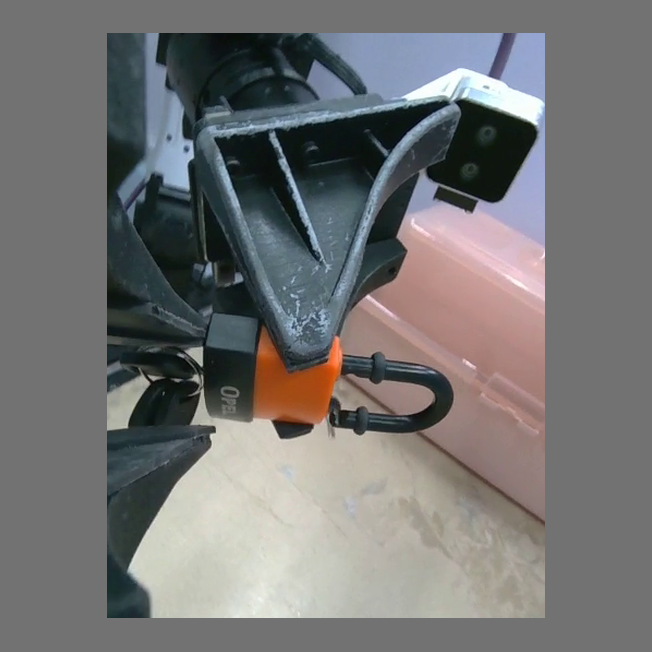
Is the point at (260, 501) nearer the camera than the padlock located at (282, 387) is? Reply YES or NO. NO.
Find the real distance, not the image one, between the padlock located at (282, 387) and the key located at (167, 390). 4.1 cm.
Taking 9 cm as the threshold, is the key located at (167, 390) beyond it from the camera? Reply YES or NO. YES.
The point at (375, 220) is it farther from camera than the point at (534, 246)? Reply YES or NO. NO.
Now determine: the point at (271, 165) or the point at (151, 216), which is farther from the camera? The point at (151, 216).
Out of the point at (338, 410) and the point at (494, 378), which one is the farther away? The point at (494, 378).
